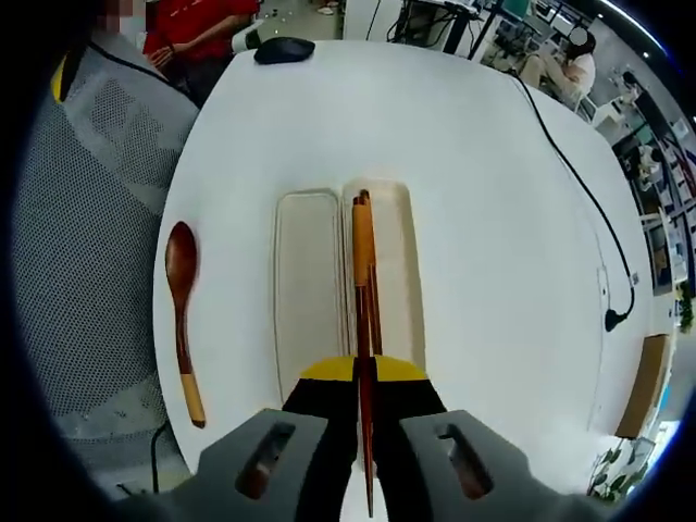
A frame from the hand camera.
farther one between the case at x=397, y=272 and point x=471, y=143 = point x=471, y=143
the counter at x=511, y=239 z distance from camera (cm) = 19.9
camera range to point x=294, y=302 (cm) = 16.6
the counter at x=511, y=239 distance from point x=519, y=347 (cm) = 10.9
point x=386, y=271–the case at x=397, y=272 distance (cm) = 0.8
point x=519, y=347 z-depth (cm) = 17.1
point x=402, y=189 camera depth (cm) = 18.8
